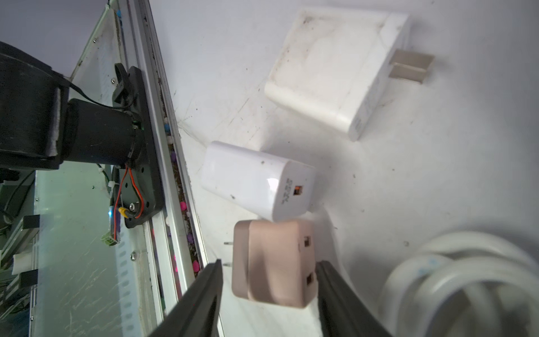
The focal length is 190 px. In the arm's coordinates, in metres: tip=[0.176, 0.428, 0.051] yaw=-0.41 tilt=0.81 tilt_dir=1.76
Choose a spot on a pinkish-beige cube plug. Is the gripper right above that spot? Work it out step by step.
Pinkish-beige cube plug: at (277, 262)
Going straight down, the gripper lands at: (274, 268)
Offset right in the image ≈ 0.002 m
Offset up in the image ≈ 0.003 m
Image right, in the arm's axes = (cos(yaw), sin(yaw)) = (cos(-0.41), sin(-0.41)) = (0.917, -0.399)
Image up, in the arm's axes = (-sin(yaw), cos(yaw)) = (0.399, 0.917)
Move = offset right * image right + offset up * image up = 0.002 * (0.917, -0.399) + 0.003 * (0.399, 0.917) = (0.003, 0.002) m
Target = tip + move = (0.176, 0.428) + (0.003, 0.002) = (0.179, 0.430) m
Distance to move = sqrt(0.003^2 + 0.002^2) = 0.004 m
Lined up (within 0.02 m)? 0.004 < 0.02, so yes
